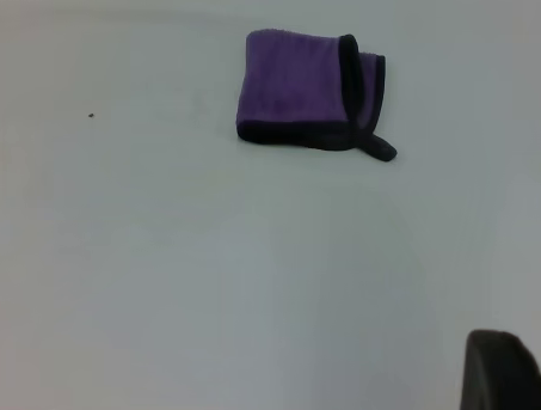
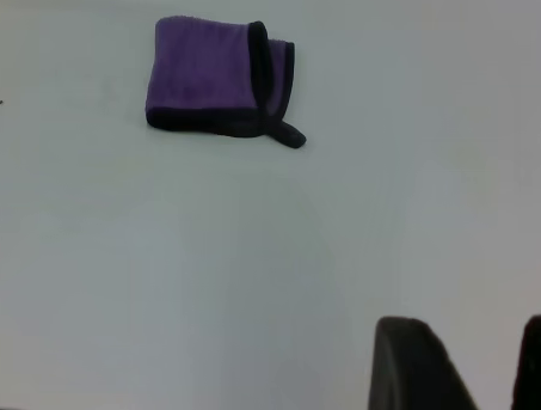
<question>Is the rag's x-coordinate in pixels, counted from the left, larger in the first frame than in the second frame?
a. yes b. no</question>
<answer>a</answer>
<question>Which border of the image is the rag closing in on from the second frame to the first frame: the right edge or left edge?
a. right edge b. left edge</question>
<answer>a</answer>
